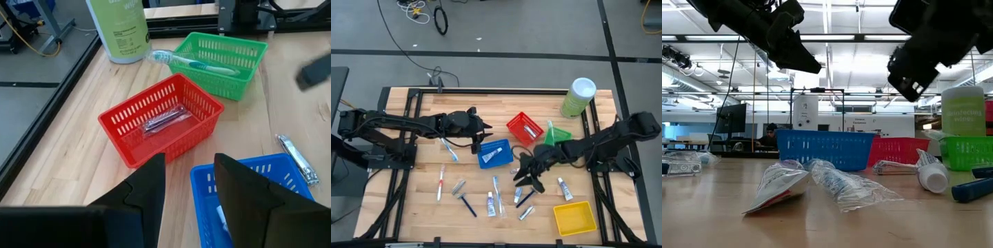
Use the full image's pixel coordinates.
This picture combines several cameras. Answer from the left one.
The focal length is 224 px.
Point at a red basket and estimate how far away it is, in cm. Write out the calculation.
Location: (131, 138)
Edges: (146, 89), (183, 152)
Size in pixels = √((183 - 146)² + (152 - 89)²) = 73 px
Physical size ≈ 11.5 cm
Distance = focal length · physical size / size in pixels = 224 · 11.5 / 73 = 35.3 cm
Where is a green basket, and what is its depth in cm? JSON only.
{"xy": [244, 51], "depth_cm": 41.3}
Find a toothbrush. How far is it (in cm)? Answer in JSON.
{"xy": [189, 63], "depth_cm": 39.0}
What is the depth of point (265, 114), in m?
0.359
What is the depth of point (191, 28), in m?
0.544
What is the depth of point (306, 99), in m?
0.367
